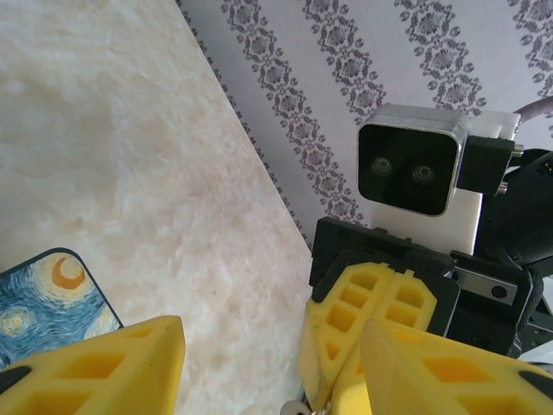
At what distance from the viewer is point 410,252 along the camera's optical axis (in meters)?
0.158

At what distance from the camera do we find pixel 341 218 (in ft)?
2.346

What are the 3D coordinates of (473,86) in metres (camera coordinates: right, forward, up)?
(0.330, 0.546, 0.200)

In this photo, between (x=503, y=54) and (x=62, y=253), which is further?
(x=503, y=54)

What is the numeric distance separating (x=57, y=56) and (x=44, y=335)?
0.944ft

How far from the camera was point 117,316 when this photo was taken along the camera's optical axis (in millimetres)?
223

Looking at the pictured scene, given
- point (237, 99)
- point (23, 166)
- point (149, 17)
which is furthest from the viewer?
point (237, 99)

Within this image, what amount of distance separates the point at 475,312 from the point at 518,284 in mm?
23

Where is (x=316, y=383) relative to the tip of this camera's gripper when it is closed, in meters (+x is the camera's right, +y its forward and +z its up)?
(0.015, 0.024, -0.026)

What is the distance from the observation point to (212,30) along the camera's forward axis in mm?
652

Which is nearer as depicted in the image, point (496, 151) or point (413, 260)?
point (496, 151)

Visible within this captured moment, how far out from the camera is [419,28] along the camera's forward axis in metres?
0.541

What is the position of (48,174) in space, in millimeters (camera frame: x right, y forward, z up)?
(-193, 293, 31)

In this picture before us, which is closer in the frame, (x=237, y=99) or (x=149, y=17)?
(x=149, y=17)

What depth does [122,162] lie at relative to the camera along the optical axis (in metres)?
0.365

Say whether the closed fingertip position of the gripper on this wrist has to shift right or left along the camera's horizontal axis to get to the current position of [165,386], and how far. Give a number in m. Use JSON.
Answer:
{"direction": "left", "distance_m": 0.026}

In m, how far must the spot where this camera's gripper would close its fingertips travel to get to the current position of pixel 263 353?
0.392

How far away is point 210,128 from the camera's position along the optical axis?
531mm

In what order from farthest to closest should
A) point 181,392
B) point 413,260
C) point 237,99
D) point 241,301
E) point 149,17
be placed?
point 237,99, point 149,17, point 241,301, point 181,392, point 413,260

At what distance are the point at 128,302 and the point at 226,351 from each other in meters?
0.141

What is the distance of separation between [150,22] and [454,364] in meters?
0.563

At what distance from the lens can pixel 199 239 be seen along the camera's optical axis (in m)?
0.425

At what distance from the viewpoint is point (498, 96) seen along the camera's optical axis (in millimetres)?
540

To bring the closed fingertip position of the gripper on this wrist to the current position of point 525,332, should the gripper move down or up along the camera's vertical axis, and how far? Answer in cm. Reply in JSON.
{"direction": "down", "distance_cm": 5.4}

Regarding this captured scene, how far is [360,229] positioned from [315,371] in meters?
0.082

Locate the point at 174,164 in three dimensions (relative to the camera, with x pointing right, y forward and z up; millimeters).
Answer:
(-123, 434, 58)

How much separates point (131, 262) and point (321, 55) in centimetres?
48.4
